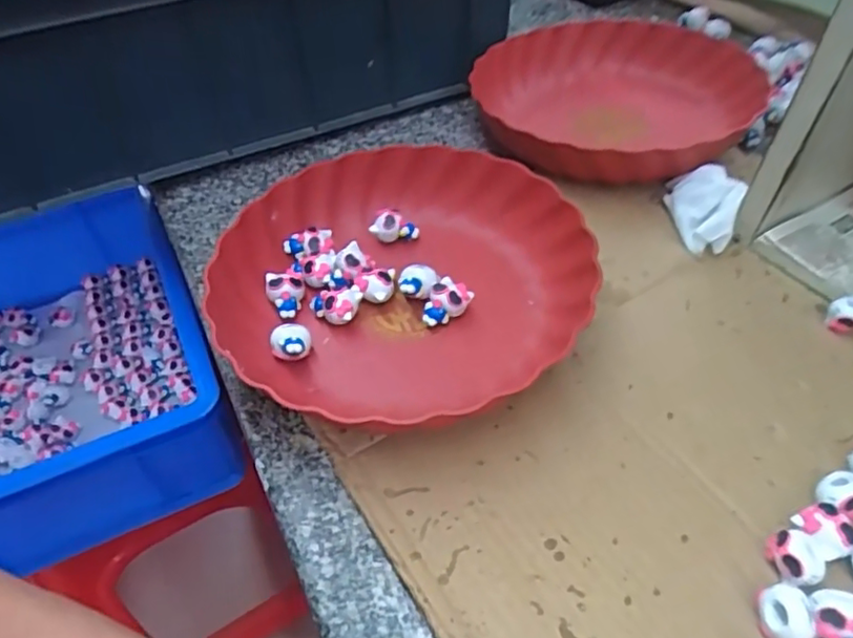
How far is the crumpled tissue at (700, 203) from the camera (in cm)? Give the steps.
Endpoints: (714, 163), (714, 254)
Actual size ≈ 6.7 cm
Size in the image = 254 − 163 = 91 px
Focal length ≈ 640 px
Distance = focal length × actual size ÷ size in the image = 640 × 6.7 ÷ 91 = 47.1 cm
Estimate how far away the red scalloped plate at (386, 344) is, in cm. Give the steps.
Endpoints: (203, 287), (600, 287)
Actual size ≈ 26.1 cm
Size in the image = 600 − 203 = 397 px
Distance = focal length × actual size ÷ size in the image = 640 × 26.1 ÷ 397 = 42.1 cm
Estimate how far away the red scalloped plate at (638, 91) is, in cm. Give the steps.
Endpoints: (471, 91), (771, 91)
Actual size ≈ 26.3 cm
Size in the image = 771 − 471 = 300 px
Distance = focal length × actual size ÷ size in the image = 640 × 26.3 ÷ 300 = 56.1 cm
